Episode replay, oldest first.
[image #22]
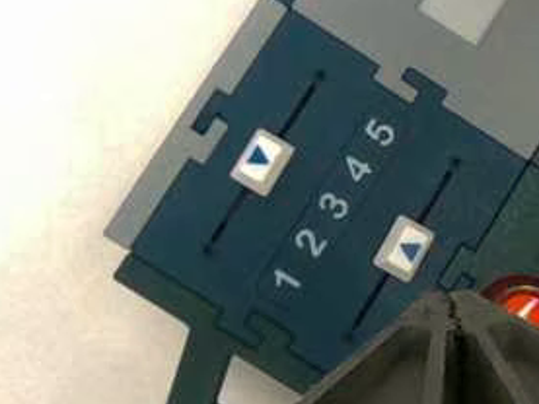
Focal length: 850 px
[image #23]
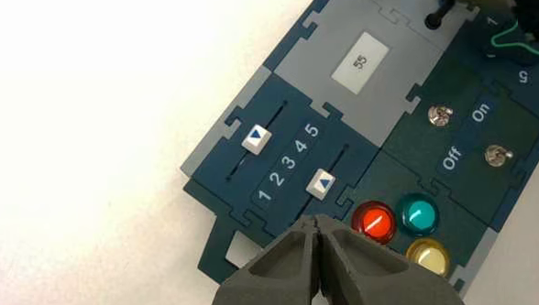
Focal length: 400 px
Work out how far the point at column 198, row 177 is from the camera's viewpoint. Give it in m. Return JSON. {"answer_m": 0.284}
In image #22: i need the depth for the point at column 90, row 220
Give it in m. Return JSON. {"answer_m": 0.382}
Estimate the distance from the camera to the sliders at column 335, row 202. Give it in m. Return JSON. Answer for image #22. {"answer_m": 0.291}
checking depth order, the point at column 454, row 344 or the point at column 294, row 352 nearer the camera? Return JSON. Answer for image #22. {"answer": "point at column 454, row 344"}
